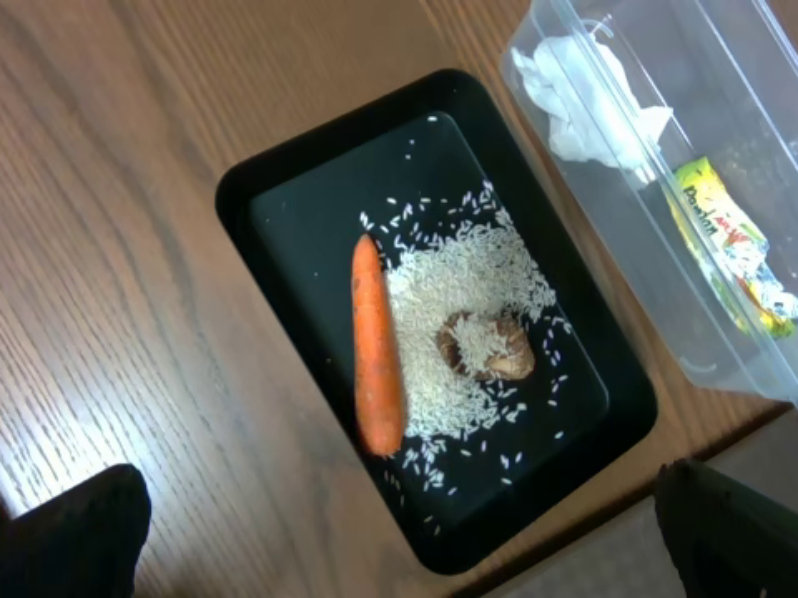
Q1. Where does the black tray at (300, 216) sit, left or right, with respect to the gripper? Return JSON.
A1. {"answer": "left"}

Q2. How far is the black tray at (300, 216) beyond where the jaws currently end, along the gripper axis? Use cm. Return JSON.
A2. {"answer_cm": 26.7}

